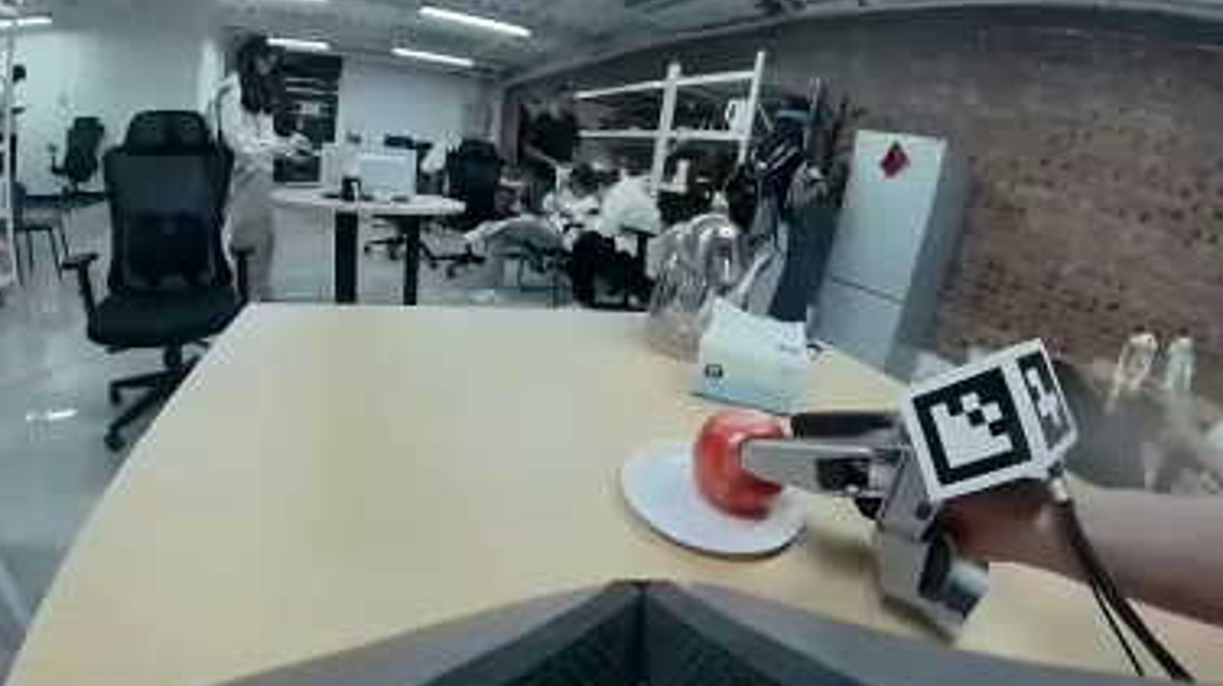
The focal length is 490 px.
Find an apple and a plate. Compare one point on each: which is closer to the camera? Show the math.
Apple: pixel (730, 489), depth ≈ 35.5 cm
Plate: pixel (658, 476), depth ≈ 40.3 cm
Depths: 35.5 < 40.3
Closer: apple
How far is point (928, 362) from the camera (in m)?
2.696
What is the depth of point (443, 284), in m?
3.589
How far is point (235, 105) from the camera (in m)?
1.931
